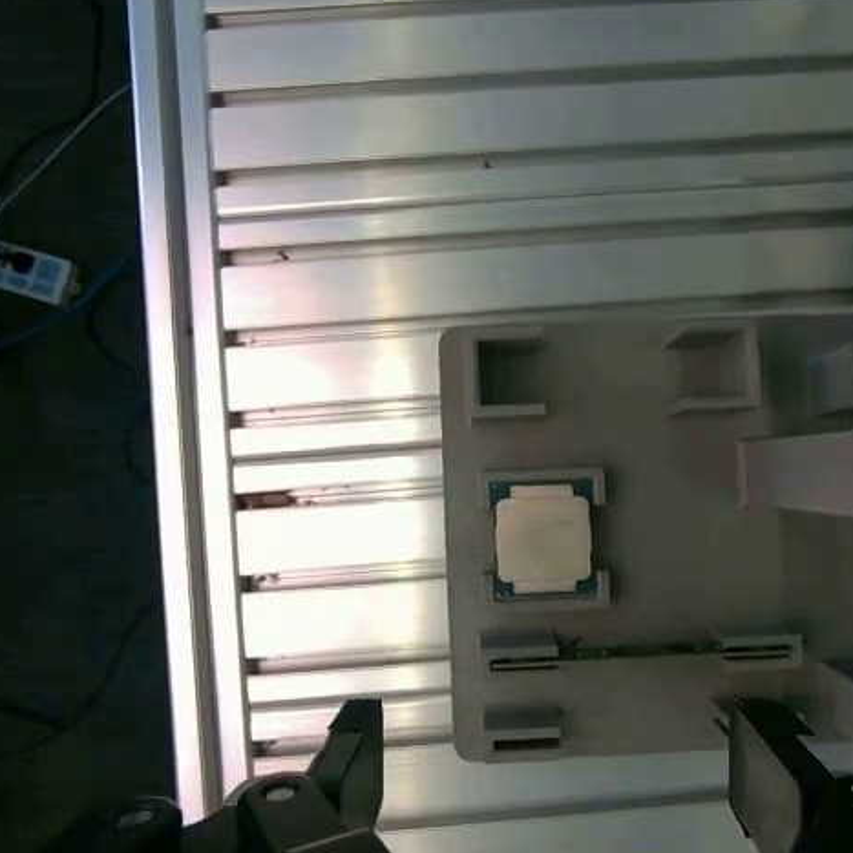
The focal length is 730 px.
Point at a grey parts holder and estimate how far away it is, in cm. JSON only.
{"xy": [716, 601], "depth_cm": 34.6}
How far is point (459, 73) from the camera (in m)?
0.36
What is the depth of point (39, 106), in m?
1.17
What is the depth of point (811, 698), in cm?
34.5
